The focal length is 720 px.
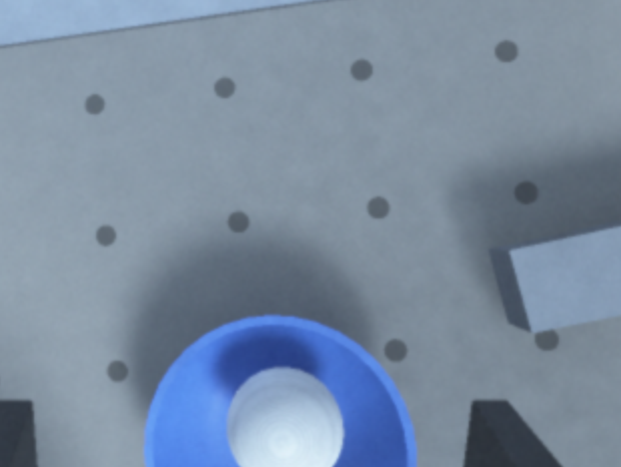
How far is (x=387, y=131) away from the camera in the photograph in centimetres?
28.1

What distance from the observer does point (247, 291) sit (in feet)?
0.918

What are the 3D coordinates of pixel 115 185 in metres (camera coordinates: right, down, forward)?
(-0.078, -0.019, 0.279)

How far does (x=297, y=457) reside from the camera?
0.769 feet

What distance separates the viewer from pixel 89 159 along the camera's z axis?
0.916 feet

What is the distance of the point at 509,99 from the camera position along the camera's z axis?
28.2 cm

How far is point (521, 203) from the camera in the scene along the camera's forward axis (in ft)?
0.923

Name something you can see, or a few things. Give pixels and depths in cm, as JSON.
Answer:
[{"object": "ball", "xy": [285, 429], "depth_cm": 23.4}]

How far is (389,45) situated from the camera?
0.922ft

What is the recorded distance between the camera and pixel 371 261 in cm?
28.1

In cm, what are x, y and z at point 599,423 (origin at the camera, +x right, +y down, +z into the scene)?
(10.1, 6.7, 28.1)
